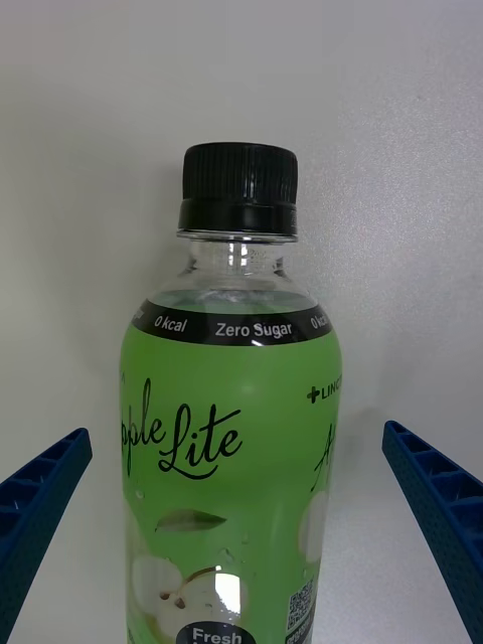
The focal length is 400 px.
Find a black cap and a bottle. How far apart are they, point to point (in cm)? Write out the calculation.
Black cap: at (249, 188), depth ≈ 9.3 cm
Bottle: at (230, 396), depth ≈ 8.6 cm
Gap across the image ≈ 4.8 cm
Depth gap = 9.3 - 8.6 = 0.7 cm
Distance = √(gap across the image² + depth gap²) = √(4.8² + 0.7²) = 4.9 cm
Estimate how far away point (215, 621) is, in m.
0.100
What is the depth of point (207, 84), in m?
0.130
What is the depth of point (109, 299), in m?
0.148
